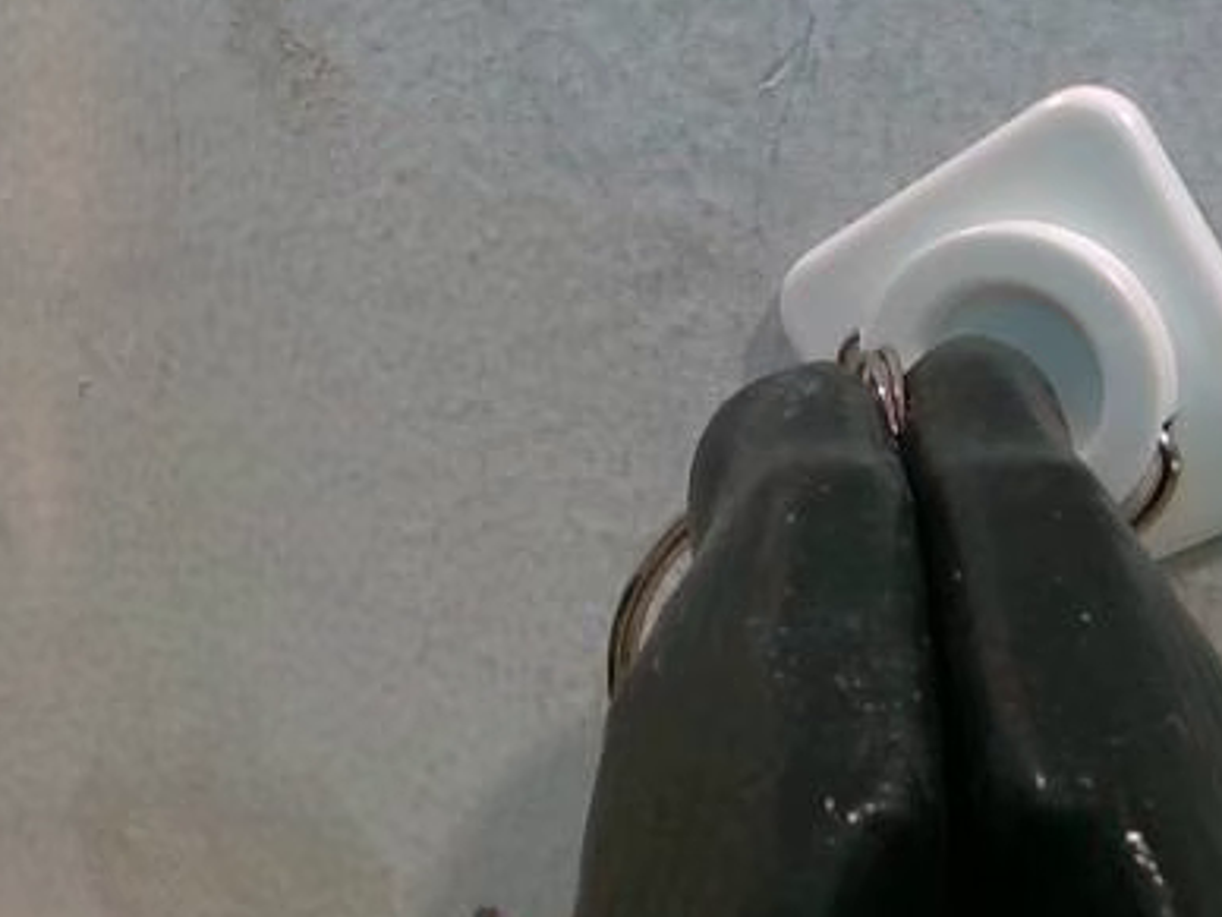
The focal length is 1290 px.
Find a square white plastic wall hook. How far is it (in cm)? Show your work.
Position in the image: (1059, 241)
Edges: (933, 170), (1159, 552)
Apparent span = sqrt((1159 - 933)^2 + (552 - 170)^2) = 444 px
Real span ≈ 4.0 cm
Depth = focal length * real span / apparent span = 1290 * 4.0 / 444 = 11.6 cm
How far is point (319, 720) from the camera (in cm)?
18.8
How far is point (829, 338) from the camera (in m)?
0.127
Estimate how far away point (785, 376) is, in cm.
10.7
